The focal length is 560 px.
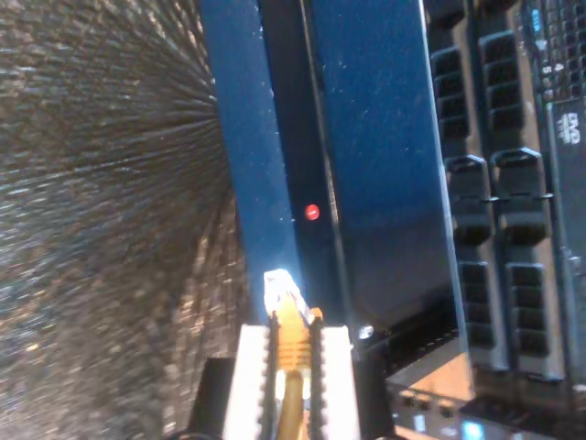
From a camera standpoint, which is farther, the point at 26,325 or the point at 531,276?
the point at 531,276

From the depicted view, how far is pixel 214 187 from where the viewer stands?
0.322 m

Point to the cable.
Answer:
(291, 368)

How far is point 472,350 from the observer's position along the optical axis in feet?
1.014

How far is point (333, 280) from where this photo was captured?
0.393 meters

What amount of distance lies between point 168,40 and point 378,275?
0.261 m

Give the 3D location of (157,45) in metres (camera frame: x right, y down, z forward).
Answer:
(-0.076, -0.093, 0.301)

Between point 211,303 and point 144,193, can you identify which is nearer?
point 144,193

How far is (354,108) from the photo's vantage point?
1.500ft

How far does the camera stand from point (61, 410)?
25.9cm

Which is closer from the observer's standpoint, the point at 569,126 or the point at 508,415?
the point at 569,126

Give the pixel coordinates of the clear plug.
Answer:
(281, 291)

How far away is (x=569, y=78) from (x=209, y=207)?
193 millimetres

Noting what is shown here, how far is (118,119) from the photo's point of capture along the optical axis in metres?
0.284

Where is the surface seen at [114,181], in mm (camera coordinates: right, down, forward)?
(-93, -18, 281)

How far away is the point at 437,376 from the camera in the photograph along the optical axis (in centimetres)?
45.6

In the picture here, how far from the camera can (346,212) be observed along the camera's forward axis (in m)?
0.450

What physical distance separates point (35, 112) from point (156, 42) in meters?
0.077
